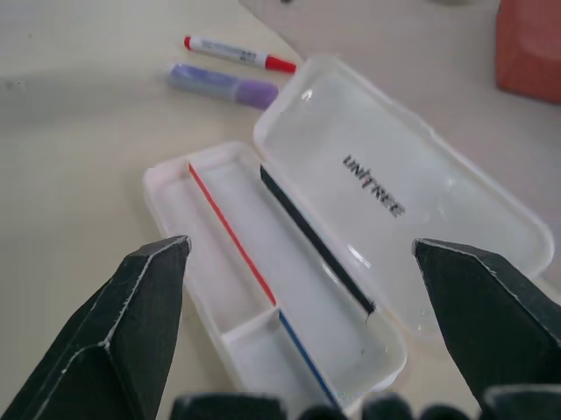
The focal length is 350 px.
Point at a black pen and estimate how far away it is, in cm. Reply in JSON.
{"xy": [314, 240], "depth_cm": 23.0}
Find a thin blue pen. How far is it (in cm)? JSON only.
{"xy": [302, 352], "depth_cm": 18.8}
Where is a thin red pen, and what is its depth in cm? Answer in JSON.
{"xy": [230, 231], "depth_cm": 23.0}
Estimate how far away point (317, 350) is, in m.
0.20
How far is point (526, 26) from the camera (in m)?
0.37
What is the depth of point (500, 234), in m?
0.17
